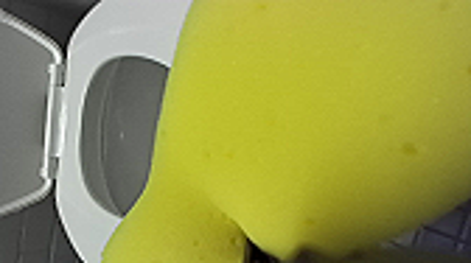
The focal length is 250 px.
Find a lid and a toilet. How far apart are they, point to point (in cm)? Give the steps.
Lid: pixel (32, 88), depth ≈ 42.7 cm
Toilet: pixel (79, 99), depth ≈ 40.7 cm
Offset across the image ≈ 10.0 cm
Depth offset = 42.7 - 40.7 = 2.0 cm
Distance = √(offset across the image² + depth offset²) = √(10.0² + 2.0²) = 10.2 cm
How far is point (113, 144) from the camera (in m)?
0.46
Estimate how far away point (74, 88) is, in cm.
41.6
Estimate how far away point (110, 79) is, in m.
0.42
